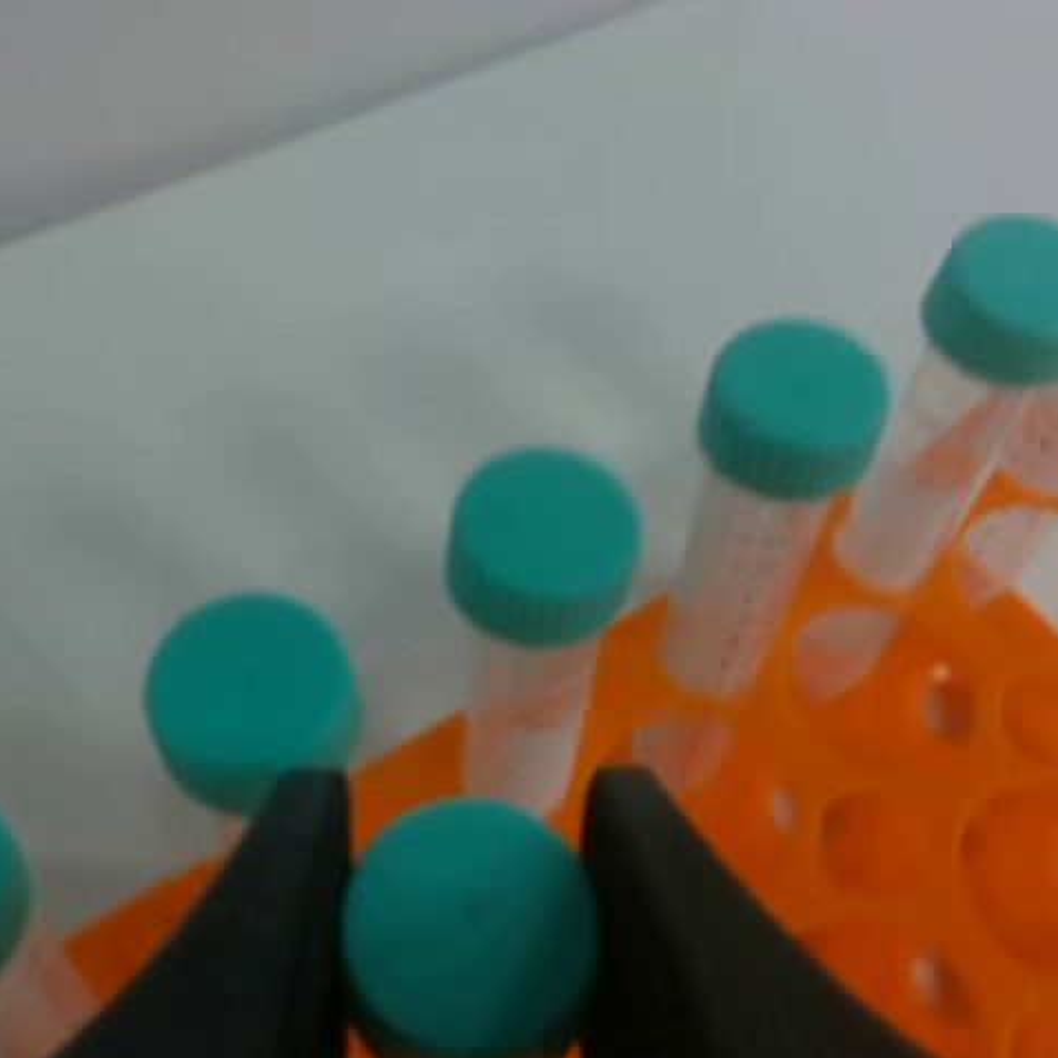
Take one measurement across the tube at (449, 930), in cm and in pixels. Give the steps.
Physical size ≈ 2.0 cm
Endpoints: (342, 930), (597, 930)
Apparent size = 597 - 342 = 255 px
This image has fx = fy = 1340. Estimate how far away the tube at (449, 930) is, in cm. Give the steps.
Distance = focal length × physical size / apparent size = 1340 × 2.0 / 255 = 10.5 cm
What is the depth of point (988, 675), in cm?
21.9
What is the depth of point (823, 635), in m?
0.22
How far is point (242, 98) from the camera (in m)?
0.35
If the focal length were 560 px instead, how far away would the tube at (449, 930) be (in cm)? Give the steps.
Distance = focal length × physical size / apparent size = 560 × 2.0 / 255 = 4.4 cm
